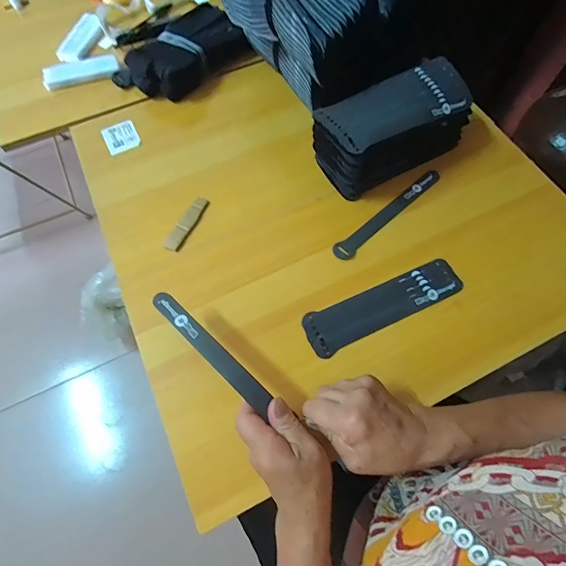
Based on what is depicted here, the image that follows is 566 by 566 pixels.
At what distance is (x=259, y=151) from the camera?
1.751ft

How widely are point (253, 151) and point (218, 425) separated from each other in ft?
1.28

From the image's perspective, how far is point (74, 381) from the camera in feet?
3.12

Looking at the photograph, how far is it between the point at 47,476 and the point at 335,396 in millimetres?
818

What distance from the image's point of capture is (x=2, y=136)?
1.807 feet

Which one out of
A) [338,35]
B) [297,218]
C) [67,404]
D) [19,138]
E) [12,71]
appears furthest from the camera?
[67,404]

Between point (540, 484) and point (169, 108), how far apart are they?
647mm

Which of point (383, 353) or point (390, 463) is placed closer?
point (390, 463)

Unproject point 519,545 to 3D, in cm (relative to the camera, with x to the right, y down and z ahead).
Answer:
(14.1, 15.7, 20.9)

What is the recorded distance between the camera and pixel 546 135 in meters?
0.90

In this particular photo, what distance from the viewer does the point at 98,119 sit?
57.2cm

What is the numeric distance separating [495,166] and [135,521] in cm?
98.2

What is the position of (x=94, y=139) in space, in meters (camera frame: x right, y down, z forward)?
(-0.296, -0.224, 0.550)

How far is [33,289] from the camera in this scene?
42.58 inches

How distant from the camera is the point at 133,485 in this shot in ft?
2.62

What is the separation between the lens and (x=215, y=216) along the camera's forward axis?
1.597 feet

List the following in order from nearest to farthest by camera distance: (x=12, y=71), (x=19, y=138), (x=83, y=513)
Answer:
1. (x=19, y=138)
2. (x=12, y=71)
3. (x=83, y=513)

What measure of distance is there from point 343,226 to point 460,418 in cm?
26.8

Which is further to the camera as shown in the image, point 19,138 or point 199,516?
point 19,138

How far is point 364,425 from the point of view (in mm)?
285

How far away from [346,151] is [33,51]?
0.65 meters

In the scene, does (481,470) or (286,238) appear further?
(286,238)

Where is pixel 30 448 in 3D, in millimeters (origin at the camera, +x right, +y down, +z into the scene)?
(-596, 392, 829)
